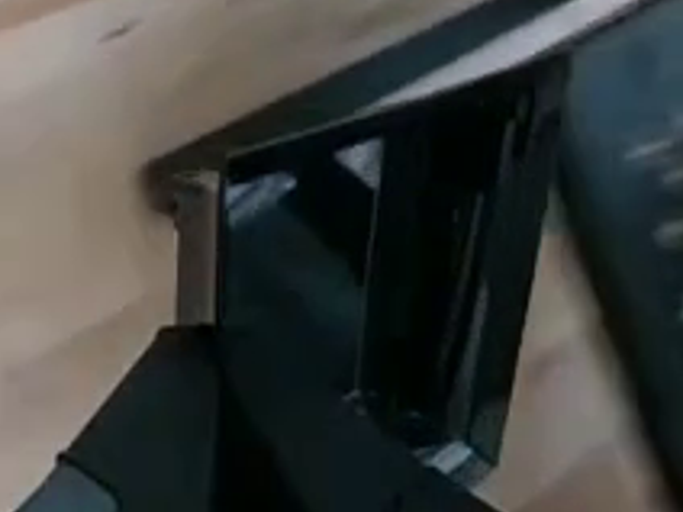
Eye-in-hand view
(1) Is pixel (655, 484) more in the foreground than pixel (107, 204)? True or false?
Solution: true
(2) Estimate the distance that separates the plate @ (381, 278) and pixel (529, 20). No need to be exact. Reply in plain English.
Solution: 13 inches or so.
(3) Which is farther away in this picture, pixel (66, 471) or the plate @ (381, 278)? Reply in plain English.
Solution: The plate @ (381, 278), I'd say.
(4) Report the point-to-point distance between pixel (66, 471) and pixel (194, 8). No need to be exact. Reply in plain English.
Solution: 11 inches
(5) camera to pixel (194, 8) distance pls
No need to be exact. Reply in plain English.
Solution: Somewhere near 13 inches.
